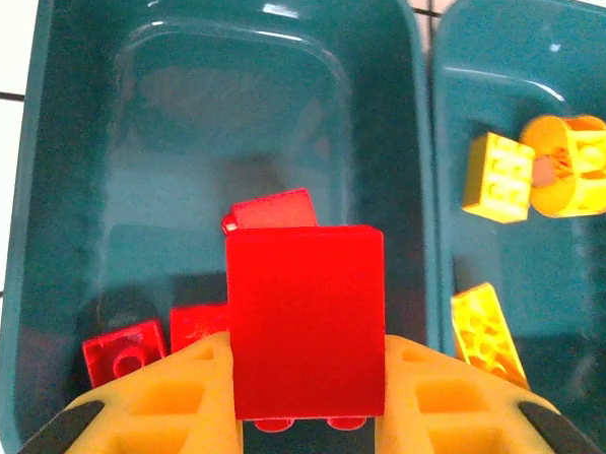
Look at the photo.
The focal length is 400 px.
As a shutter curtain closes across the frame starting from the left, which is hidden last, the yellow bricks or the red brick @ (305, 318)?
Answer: the yellow bricks
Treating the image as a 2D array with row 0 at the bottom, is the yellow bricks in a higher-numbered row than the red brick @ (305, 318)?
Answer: yes
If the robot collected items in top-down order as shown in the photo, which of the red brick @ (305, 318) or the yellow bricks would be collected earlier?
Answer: the yellow bricks
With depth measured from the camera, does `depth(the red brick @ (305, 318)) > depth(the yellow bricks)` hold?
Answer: no
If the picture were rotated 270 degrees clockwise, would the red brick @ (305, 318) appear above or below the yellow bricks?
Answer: below
